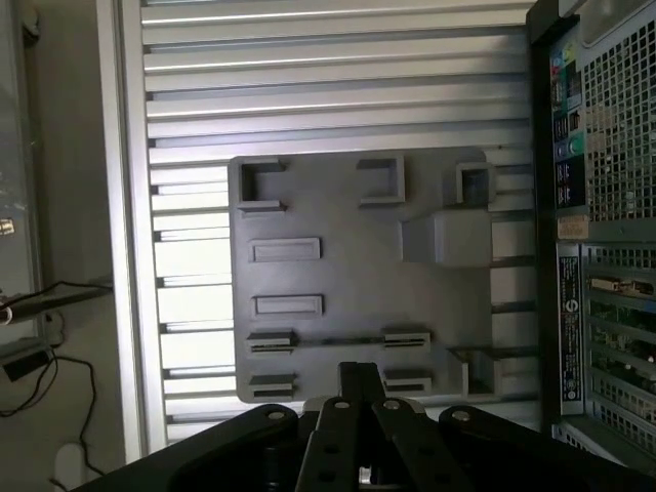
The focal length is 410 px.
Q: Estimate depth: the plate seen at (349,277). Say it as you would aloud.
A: Three hundred thirty-six millimetres.
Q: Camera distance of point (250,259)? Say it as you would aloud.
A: Three hundred twenty-nine millimetres.
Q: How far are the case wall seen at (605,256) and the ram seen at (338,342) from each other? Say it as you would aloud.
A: Two hundred fifteen millimetres.
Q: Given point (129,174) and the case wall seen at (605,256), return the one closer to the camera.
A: The case wall seen at (605,256).
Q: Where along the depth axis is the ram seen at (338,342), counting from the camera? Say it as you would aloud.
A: Three hundred thirty-seven millimetres.
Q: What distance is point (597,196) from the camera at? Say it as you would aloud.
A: Two hundred seventy-six millimetres.
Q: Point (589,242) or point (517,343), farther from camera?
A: Point (517,343).
